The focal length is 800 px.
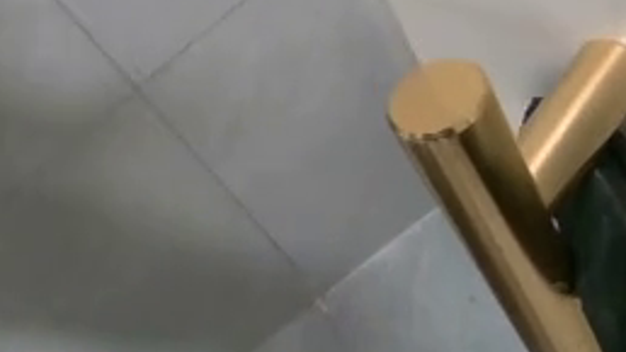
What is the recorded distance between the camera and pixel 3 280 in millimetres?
725

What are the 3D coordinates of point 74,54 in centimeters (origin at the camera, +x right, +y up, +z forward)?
(-19.4, 9.9, 62.1)

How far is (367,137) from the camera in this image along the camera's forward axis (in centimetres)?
84.1

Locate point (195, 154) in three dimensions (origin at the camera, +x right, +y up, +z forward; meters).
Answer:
(-0.113, 0.021, 0.750)

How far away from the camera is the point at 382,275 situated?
3.073ft

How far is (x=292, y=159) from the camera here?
0.811m

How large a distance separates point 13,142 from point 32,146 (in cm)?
1.8

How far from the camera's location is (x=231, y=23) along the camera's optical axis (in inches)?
26.87

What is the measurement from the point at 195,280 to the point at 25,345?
0.189 meters

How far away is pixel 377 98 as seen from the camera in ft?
2.685

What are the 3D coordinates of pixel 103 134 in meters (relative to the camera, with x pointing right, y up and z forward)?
(-0.187, 0.037, 0.688)

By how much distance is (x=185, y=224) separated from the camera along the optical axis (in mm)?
796

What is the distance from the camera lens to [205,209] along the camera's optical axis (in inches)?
31.32

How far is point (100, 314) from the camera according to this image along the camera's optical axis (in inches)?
31.98

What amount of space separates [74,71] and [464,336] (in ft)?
1.585
